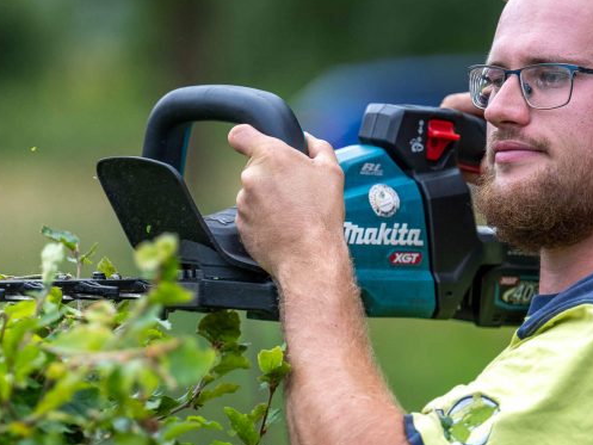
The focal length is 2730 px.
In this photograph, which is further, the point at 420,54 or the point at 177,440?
the point at 420,54

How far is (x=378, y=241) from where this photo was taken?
15.1ft

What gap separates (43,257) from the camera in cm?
327

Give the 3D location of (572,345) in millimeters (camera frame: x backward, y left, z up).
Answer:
(-3819, -385, -172)

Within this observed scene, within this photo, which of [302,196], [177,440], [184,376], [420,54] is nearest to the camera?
[184,376]

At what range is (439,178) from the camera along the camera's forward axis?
15.8 ft

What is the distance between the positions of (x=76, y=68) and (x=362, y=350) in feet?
155

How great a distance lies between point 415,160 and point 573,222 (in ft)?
1.26

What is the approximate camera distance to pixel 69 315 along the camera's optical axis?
11.3ft

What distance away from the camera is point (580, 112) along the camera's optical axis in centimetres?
450

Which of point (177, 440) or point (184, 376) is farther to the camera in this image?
point (177, 440)

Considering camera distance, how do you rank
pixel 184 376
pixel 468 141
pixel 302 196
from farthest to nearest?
pixel 468 141 → pixel 302 196 → pixel 184 376

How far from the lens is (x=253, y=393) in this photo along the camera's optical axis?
814 centimetres

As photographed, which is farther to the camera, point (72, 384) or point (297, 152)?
point (297, 152)

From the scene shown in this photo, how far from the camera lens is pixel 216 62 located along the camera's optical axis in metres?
27.8

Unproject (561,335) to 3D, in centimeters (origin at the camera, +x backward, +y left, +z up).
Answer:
(-390, -38, -16)

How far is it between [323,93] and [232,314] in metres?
37.7

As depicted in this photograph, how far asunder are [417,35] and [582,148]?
44.0 m

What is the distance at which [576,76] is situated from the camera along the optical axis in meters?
4.51

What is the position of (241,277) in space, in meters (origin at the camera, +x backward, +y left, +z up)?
(-4.12, 0.08, -0.08)

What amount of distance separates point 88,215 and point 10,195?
2571mm

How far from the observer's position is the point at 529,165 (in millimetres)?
4524

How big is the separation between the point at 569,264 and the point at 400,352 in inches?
448
